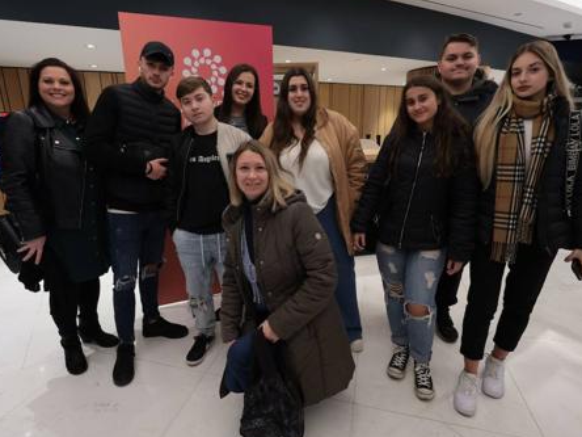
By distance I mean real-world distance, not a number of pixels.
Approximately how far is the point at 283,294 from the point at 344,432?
0.70 meters

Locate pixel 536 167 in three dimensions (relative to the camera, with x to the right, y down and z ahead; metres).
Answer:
(1.00, -0.21, 1.33)

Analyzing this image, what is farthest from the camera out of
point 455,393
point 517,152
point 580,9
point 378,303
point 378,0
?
point 580,9

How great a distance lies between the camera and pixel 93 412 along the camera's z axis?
65.4 inches

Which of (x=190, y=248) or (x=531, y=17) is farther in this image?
(x=531, y=17)

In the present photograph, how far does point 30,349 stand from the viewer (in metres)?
2.12

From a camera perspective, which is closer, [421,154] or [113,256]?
[421,154]

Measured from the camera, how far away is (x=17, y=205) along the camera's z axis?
1.53 m

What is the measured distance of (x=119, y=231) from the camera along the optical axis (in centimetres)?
177

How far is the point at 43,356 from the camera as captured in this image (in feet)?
6.75

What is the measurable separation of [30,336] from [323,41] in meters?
4.11

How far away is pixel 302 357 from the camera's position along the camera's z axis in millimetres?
1440

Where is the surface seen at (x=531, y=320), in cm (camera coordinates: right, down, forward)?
(171, 72, 238)

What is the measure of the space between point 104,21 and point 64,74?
63.4 inches

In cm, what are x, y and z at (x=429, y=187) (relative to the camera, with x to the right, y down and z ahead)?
(62, -15, 147)

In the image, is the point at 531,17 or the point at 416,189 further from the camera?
the point at 531,17

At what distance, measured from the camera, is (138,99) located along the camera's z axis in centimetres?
167

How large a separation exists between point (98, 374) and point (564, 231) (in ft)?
8.15

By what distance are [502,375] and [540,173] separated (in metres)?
1.07

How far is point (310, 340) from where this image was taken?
144 cm

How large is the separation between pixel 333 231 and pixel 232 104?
0.99 metres

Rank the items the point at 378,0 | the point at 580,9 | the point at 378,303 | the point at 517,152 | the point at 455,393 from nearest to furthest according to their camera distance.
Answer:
the point at 517,152, the point at 455,393, the point at 378,303, the point at 378,0, the point at 580,9

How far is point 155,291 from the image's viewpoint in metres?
2.15
